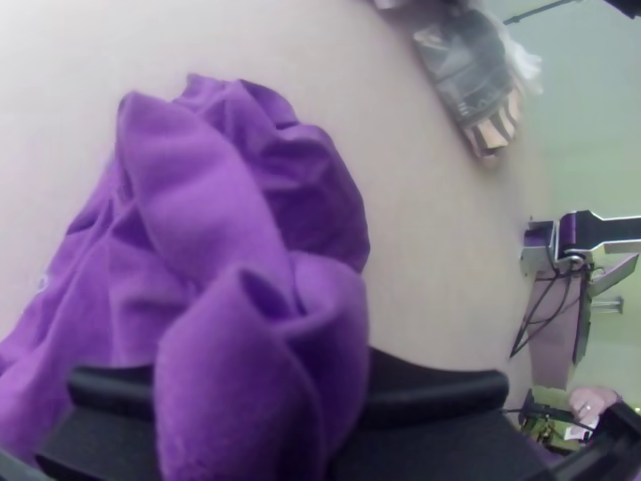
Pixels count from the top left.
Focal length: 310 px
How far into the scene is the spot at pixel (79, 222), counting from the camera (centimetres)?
Its depth is about 12.5 cm.
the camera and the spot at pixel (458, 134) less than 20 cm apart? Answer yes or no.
No.
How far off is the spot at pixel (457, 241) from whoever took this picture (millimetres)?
312 mm, roughly.
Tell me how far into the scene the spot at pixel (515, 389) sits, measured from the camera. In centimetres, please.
About 46.0 cm.
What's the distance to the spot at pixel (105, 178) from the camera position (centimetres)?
13.6 cm from the camera.
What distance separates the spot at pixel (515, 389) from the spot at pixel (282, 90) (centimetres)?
About 62.8 cm.
